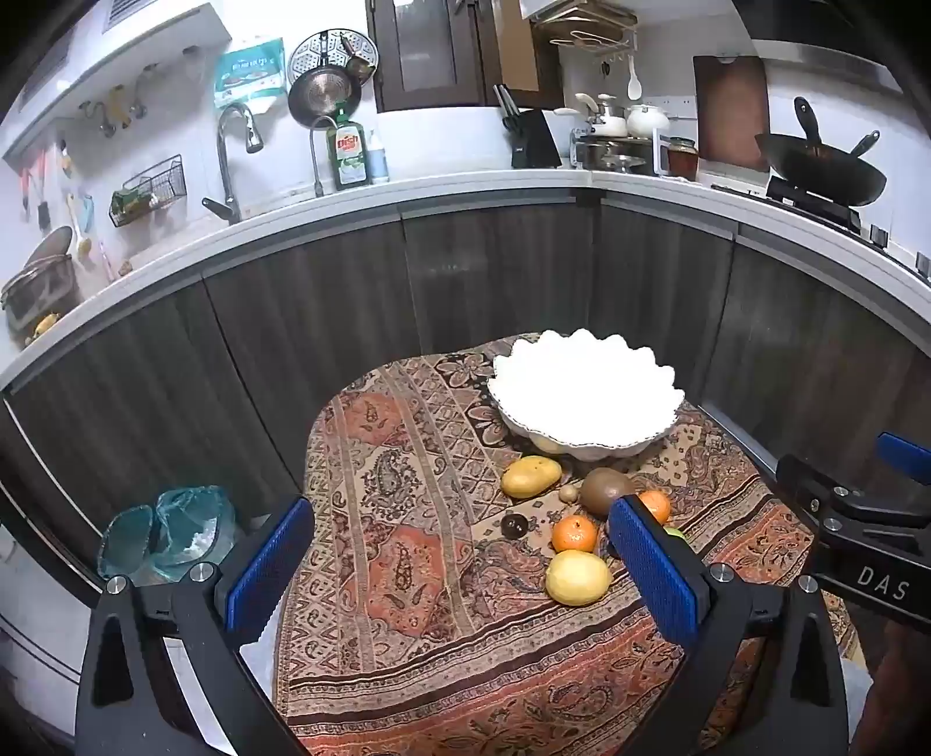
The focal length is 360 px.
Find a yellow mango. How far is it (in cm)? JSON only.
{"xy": [528, 476], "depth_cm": 40.2}
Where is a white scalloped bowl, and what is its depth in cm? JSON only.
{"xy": [586, 397], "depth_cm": 54.8}
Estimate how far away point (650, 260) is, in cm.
60.9
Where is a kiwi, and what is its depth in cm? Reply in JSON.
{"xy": [603, 487], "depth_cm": 35.8}
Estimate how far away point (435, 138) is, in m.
0.973
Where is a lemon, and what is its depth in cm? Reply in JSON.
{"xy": [576, 576], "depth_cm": 28.2}
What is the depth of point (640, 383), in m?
0.521
